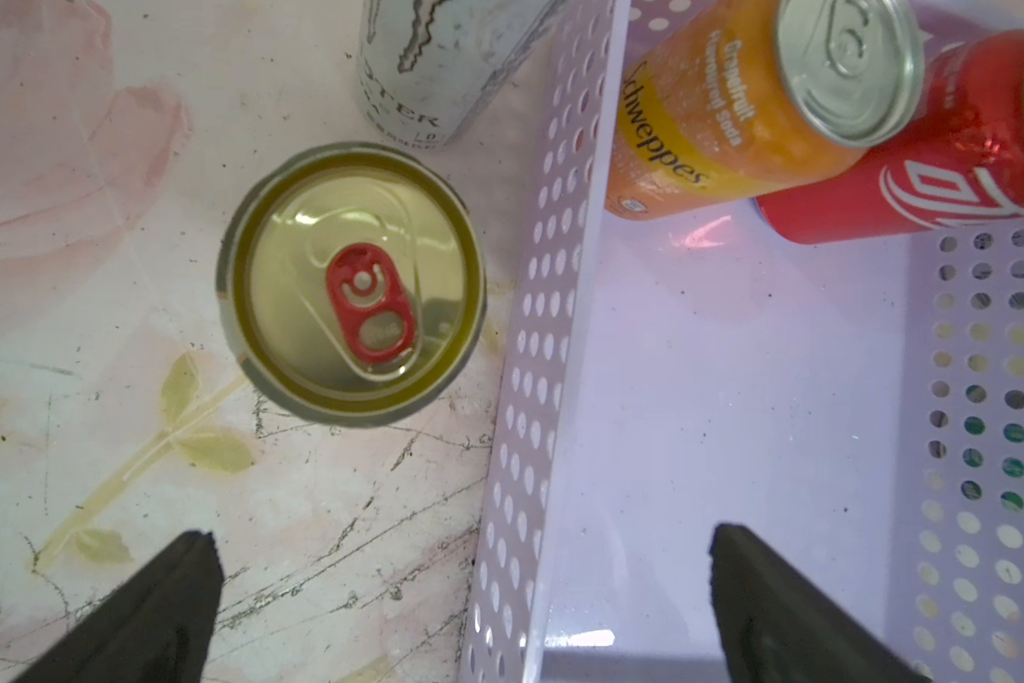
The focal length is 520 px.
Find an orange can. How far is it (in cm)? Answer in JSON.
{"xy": [765, 95], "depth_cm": 14.7}
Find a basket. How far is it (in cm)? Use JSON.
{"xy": [867, 398], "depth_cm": 28.6}
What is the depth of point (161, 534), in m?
0.199
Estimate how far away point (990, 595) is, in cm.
24.0
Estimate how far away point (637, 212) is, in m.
0.233
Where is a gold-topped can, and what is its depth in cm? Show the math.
Position in the image: (353, 289)
Endpoints: (313, 149), (389, 421)
Size in pixels = sqrt((389 - 313)**2 + (421 - 149)**2) = 282 px
True size ~ 5.8 cm
Distance from the camera = focal length * true size / size in pixels = 520 * 5.8 / 282 = 10.7 cm
